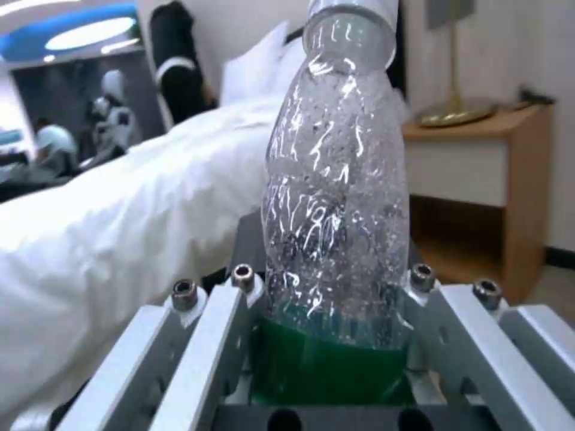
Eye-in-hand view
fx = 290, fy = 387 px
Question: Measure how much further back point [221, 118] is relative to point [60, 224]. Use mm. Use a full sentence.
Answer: Relative to the camera, point [221, 118] is deeper than point [60, 224] by 701 millimetres.

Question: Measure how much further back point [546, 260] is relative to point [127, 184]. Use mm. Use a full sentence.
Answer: Relative to the camera, point [546, 260] is deeper than point [127, 184] by 310 millimetres.

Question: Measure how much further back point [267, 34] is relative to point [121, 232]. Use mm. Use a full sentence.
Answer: Relative to the camera, point [267, 34] is deeper than point [121, 232] by 1281 millimetres.

